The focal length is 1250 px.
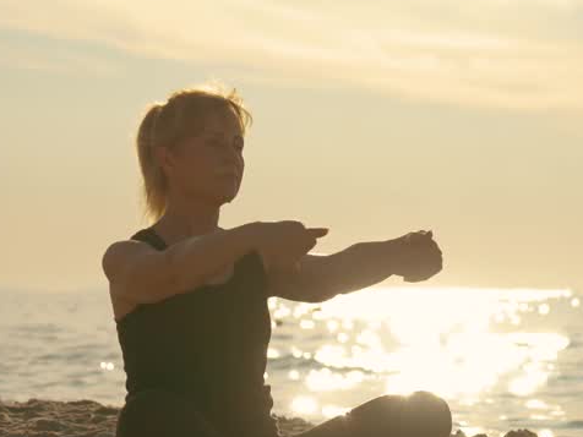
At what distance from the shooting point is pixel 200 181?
15.9ft

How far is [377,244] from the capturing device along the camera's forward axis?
517cm

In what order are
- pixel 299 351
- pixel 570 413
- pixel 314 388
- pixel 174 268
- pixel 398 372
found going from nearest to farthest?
pixel 174 268 → pixel 570 413 → pixel 314 388 → pixel 398 372 → pixel 299 351

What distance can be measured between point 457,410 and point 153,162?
1179cm

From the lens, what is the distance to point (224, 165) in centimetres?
487

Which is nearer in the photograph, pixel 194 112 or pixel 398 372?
pixel 194 112

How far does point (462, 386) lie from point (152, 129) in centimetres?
1758

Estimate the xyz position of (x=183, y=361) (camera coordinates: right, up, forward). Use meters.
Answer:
(-0.41, -0.55, 4.81)

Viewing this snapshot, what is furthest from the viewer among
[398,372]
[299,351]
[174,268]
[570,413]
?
[299,351]

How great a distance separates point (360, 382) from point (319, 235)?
770 inches

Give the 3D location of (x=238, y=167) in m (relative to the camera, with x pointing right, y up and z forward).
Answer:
(-0.21, 0.20, 4.93)

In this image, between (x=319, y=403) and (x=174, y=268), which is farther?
(x=319, y=403)

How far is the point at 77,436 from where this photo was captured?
8365mm

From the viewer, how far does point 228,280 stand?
4841mm

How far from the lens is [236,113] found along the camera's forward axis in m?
4.98

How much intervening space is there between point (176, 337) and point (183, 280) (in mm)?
442

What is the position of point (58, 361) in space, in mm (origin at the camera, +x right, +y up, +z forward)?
(-4757, -2941, 25849)

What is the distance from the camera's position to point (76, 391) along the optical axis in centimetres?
1802

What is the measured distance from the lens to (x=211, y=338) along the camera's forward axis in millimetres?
4810

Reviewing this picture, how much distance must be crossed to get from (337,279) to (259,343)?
1.39 feet

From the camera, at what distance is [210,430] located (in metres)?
4.73

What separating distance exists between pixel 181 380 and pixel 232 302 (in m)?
0.35

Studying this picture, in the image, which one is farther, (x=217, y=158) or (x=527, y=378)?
(x=527, y=378)
